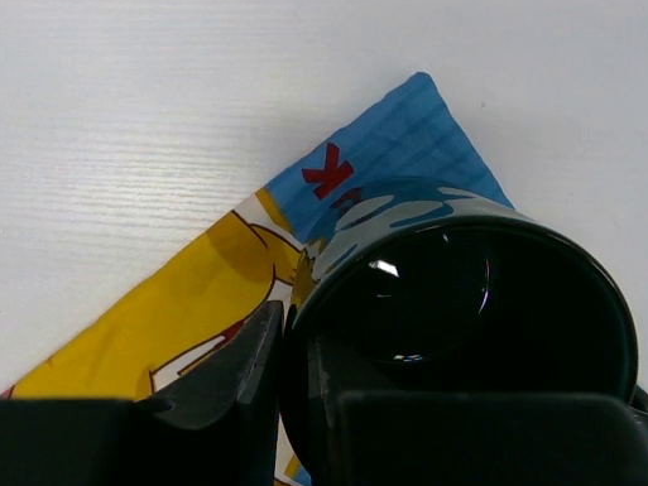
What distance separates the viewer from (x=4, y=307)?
0.718 ft

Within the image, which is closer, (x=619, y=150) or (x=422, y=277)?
(x=422, y=277)

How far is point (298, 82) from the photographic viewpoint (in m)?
0.22

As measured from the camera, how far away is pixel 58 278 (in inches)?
8.66

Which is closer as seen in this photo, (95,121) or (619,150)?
(95,121)

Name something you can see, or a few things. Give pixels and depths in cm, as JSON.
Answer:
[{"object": "dark mug", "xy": [473, 306], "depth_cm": 19.5}]

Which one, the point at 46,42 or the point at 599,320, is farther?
the point at 46,42

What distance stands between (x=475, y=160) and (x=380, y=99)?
0.05 meters

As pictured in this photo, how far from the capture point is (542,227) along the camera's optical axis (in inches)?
4.56

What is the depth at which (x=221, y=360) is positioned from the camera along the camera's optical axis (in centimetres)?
9.6

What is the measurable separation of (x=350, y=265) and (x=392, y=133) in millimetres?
121

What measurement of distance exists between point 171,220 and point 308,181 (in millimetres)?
65

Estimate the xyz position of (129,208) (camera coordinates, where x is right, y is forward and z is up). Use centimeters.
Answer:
(-8.7, 22.0, 1.5)

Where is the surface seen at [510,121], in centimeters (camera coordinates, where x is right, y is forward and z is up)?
(8.7, 23.2, 5.6)

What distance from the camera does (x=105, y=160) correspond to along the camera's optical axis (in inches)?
8.54

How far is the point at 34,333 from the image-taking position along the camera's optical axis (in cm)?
22.1

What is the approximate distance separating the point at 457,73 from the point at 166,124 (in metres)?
0.13

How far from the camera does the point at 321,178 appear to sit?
22.1 centimetres
